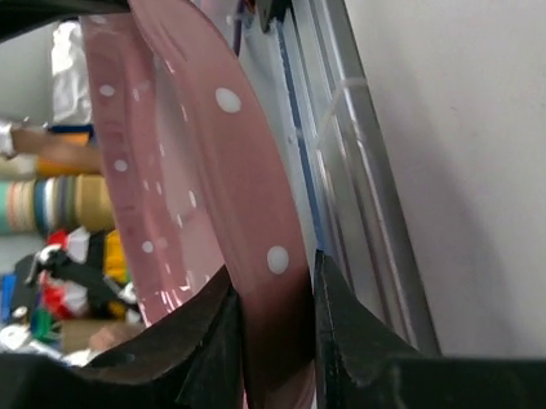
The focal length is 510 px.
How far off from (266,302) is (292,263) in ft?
0.062

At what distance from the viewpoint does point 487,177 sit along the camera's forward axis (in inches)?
5.27

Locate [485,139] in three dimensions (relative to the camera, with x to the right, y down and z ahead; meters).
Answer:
(0.058, -0.017, 0.134)

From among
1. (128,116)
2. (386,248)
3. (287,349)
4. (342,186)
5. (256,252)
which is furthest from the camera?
(342,186)

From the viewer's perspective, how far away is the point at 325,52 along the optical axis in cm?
25.6

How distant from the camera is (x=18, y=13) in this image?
0.190 m

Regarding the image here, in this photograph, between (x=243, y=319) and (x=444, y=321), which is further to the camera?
(x=444, y=321)

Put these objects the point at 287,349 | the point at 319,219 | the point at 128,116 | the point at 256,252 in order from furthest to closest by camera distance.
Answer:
the point at 319,219 → the point at 128,116 → the point at 256,252 → the point at 287,349

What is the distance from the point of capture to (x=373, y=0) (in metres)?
0.201

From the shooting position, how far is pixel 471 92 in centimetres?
13.9

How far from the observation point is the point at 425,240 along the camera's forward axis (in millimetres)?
169

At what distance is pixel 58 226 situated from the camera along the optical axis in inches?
90.22

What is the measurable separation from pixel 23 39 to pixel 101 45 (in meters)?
0.827

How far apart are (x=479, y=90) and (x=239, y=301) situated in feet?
0.286

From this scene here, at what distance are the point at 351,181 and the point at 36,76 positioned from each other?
2.799 feet

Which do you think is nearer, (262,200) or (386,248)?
(262,200)

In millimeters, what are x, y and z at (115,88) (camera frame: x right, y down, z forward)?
(-66, -49, 215)

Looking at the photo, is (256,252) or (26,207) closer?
(256,252)

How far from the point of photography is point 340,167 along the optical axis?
24.4 cm

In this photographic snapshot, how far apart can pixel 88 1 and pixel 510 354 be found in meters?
0.166

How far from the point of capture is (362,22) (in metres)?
0.213

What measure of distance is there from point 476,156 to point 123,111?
0.484 ft

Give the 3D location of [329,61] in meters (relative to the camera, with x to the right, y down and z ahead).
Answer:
(0.028, -0.071, 0.250)
